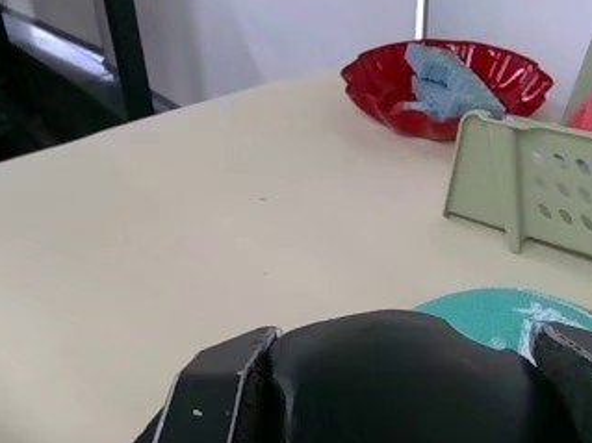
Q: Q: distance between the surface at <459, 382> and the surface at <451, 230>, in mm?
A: About 565 mm.
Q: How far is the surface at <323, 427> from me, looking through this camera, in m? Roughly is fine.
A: About 0.07 m.
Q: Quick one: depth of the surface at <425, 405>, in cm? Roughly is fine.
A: About 7 cm.
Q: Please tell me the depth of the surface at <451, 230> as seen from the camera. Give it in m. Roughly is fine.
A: About 0.63 m.
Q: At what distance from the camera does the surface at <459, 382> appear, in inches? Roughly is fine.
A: About 3 in.
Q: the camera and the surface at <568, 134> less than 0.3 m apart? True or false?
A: False.
